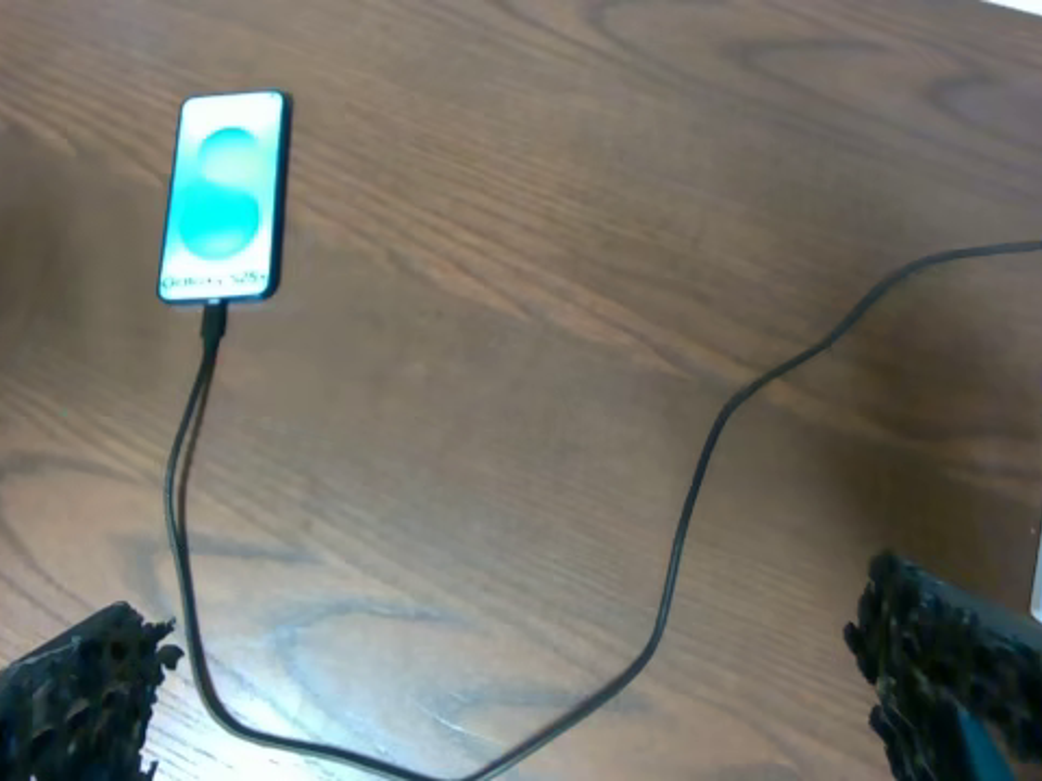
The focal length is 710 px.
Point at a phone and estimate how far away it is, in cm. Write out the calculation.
Position in the image: (220, 246)
Edge pixels: (169, 193), (284, 201)
Apparent size = √((284 - 169)² + (201 - 193)²) = 115 px
True size ≈ 7.9 cm
Distance from the camera = focal length × true size / apparent size = 710 × 7.9 / 115 = 48.8 cm
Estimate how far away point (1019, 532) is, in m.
0.384
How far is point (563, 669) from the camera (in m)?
0.374
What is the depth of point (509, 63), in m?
0.495
